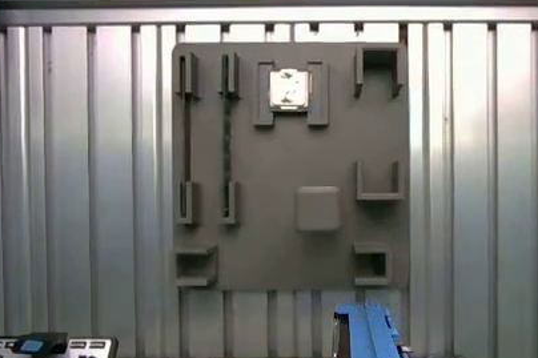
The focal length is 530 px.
the grey fixture plate at x=293, y=165 width across (cm): 20.3
